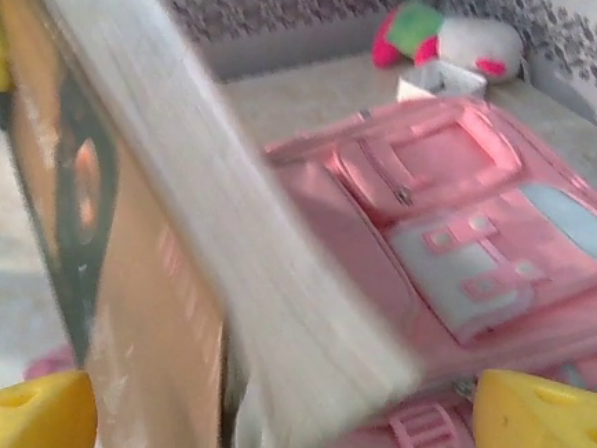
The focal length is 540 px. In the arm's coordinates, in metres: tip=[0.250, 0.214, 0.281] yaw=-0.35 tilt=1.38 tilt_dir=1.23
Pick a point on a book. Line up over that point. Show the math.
Book: at (255, 272)
Where the gripper would land: (286, 399)
Gap right in the picture ~ -0.004 m
Gap up in the picture ~ 0.009 m
Picture right, in the arm's axes = (cos(yaw), sin(yaw)) = (cos(-0.35), sin(-0.35)) = (0.939, -0.343)
Picture up, in the arm's axes = (-sin(yaw), cos(yaw)) = (0.343, 0.939)
Move = gap right * picture right + gap up * picture up = -0.004 * (0.939, -0.343) + 0.009 * (0.343, 0.939) = (-0.001, 0.010) m
Goal = tip + move = (0.250, 0.214) + (-0.001, 0.010) = (0.249, 0.224) m
Length of the move = sqrt((-0.001)**2 + 0.010**2) = 0.010 m
Lined up before moving (within 0.02 m)? 0.010 < 0.02, so yes
